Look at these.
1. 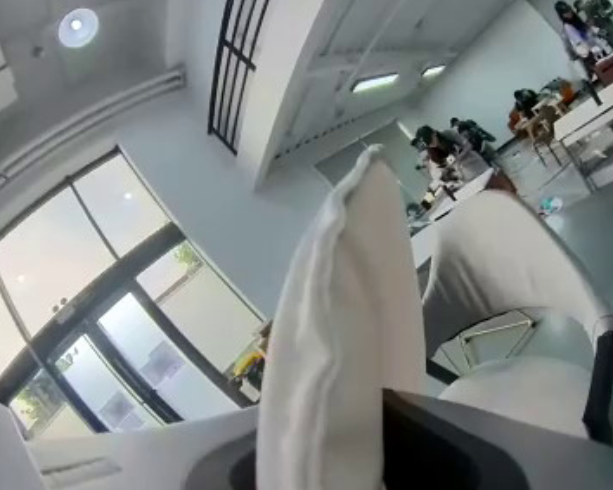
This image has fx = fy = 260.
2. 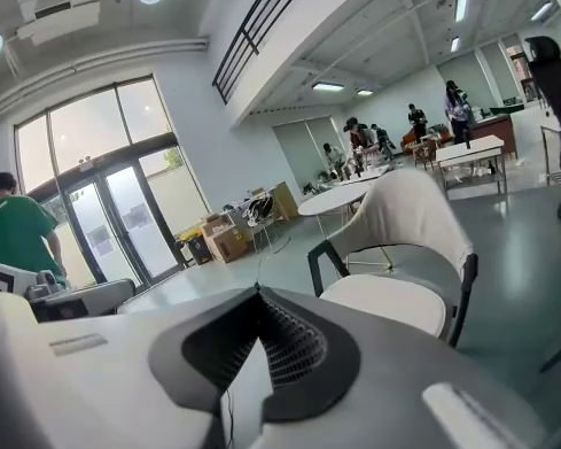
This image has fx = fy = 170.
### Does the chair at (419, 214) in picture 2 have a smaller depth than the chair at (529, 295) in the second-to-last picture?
no

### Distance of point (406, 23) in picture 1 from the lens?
9.7ft

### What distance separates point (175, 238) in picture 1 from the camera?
12.3ft

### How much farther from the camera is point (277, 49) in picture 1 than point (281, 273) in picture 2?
1.1ft

